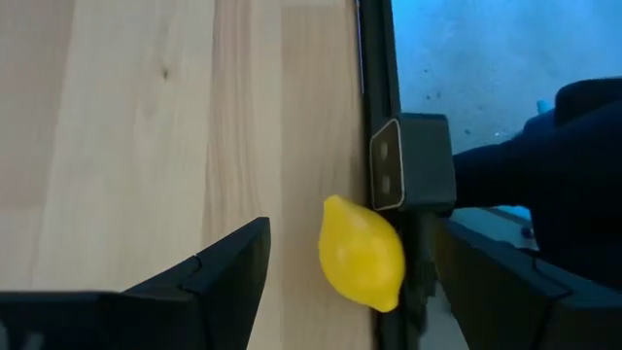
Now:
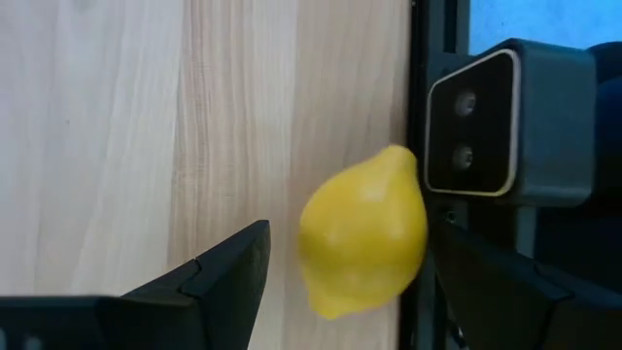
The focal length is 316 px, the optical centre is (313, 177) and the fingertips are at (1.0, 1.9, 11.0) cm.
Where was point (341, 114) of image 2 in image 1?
[313, 169]
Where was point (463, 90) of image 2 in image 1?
[383, 143]
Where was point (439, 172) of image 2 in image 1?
[378, 197]
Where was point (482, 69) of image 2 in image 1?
[388, 130]
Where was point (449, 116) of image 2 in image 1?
[379, 159]
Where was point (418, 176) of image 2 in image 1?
[366, 203]
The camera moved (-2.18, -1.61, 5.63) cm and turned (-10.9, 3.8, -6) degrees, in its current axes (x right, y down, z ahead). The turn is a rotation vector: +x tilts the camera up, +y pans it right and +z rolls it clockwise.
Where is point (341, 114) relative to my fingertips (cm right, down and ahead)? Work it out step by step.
Match in image 1: (313, 169)
Lens distortion: small
Without the rotation = (313, 169) rotated by (10.9, -3.8, 6) degrees = (296, 107)
Shift in x = 296 - 341 = -45 px
Pixels from centre = 296 - 313 = -17 px
Depth = (focal length × move right - pixels from centre × move ahead) / shift = (316 × (-2.18) - (-17) × 5.63) / (-45) = (-688.88 - (-95.71)) / (-45) = -593.17 / (-45) = 13.2 cm
Right of the camera = (x - centre x) × depth / focal length = (341 - 313) × 13.2 / 316 = 1.2 cm
Down from the camera = (y - centre y) × depth / focal length = (114 - 177) × 13.2 / 316 = -2.6 cm
From the fingertips = (right, down, depth) - fingertips = (1.2, -2.6, 13.2) - (1.0, 1.9, 11.0) = (0.2, -4.5, 2.2) cm
Would closing now pinch that exact spot? no
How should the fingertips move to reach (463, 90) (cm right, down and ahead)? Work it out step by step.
Match in image 1: (383, 143)
Lens distortion: small
Without the rotation = (383, 143) rotated by (10.9, -3.8, 6) degrees = (370, 88)
Shift in x = 370 - 463 = -93 px
Pixels from centre = 370 - 313 = 57 px
Depth = (focal length × move right - pixels from centre × move ahead) / shift = (316 × (-2.18) - 57 × 5.63) / (-93) = (-688.88 - 320.91) / (-93) = -1009.79 / (-93) = 10.9 cm
Right of the camera = (x - centre x) × depth / focal length = (463 - 313) × 10.9 / 316 = 5.2 cm
Down from the camera = (y - centre y) × depth / focal length = (90 - 177) × 10.9 / 316 = -3.0 cm
From the fingertips = (right, down, depth) - fingertips = (5.2, -3.0, 10.9) - (1.0, 1.9, 11.0) = (4.2, -4.9, -0.1) cm
Would closing now pinch that exact spot? no
